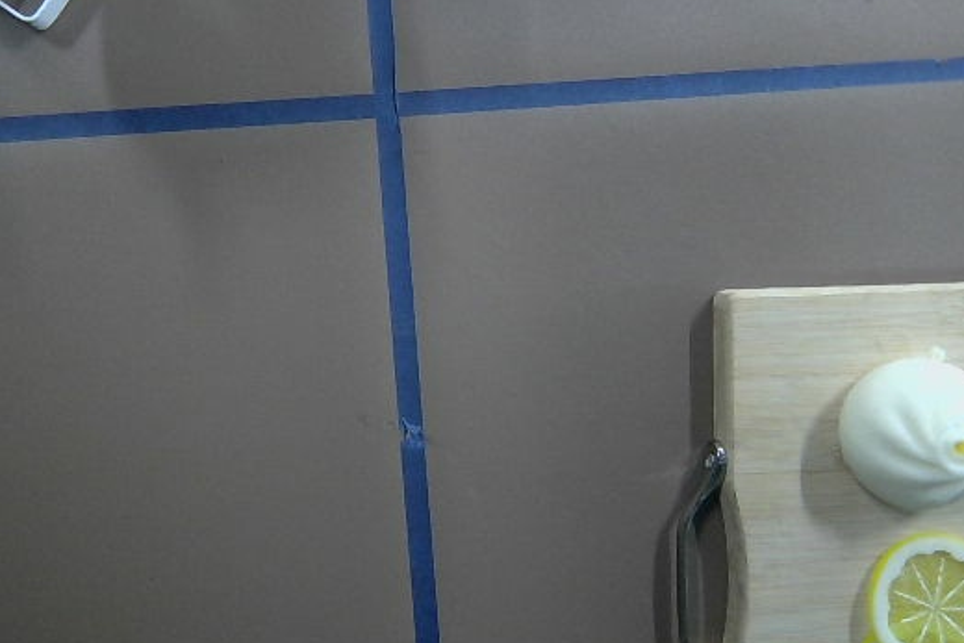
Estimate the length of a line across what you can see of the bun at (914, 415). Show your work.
True span ≈ 5.6 cm
Endpoints: (896, 359), (944, 504)
Apparent span = √((944 - 896)² + (504 - 359)²) = 153 px
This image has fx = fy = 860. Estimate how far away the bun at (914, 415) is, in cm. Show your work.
Distance from the camera = focal length · true span / apparent span = 860 · 5.6 / 153 = 31.5 cm
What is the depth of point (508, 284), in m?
0.36
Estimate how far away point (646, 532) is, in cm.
36.1
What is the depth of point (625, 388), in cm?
35.9
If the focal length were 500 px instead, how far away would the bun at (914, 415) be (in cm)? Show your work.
Distance from the camera = focal length · true span / apparent span = 500 · 5.6 / 153 = 18.3 cm
